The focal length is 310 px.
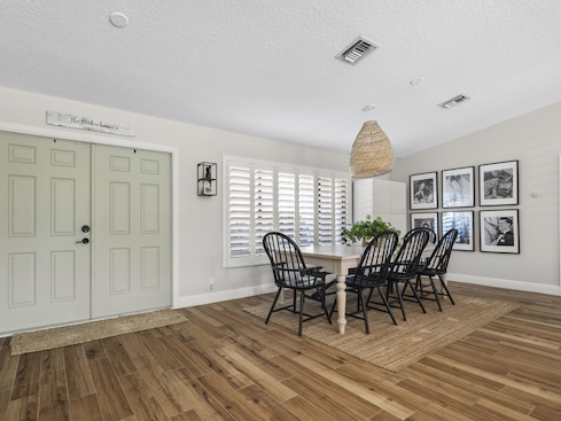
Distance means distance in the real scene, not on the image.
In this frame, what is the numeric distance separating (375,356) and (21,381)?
2.64m

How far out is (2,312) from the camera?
262 centimetres

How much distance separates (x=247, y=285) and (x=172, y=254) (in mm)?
1258

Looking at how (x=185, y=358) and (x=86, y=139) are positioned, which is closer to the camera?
(x=185, y=358)

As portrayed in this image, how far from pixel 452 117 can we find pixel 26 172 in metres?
5.71

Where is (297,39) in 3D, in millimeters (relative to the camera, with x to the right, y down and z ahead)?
(123, -1482, 2752)

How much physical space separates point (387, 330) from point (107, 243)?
10.3ft

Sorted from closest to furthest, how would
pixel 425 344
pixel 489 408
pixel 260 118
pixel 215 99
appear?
1. pixel 489 408
2. pixel 425 344
3. pixel 215 99
4. pixel 260 118

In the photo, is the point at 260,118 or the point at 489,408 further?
the point at 260,118

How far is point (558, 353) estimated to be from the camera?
108 inches

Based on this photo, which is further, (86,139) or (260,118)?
(260,118)

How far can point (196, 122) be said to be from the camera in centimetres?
394

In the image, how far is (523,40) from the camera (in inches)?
134

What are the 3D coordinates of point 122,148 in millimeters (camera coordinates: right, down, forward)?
(-1885, -728, 3424)

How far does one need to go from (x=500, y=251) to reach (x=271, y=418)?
525 cm

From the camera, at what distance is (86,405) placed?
5.45 ft

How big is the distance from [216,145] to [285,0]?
2.20 meters

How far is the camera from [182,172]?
3.87m

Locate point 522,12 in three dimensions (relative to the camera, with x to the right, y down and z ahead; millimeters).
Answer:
(2053, -1707, 2983)

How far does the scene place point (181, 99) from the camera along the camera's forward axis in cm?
337

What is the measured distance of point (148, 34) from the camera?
94.5 inches

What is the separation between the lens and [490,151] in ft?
18.4

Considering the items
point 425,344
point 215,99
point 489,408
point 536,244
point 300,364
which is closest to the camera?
point 489,408
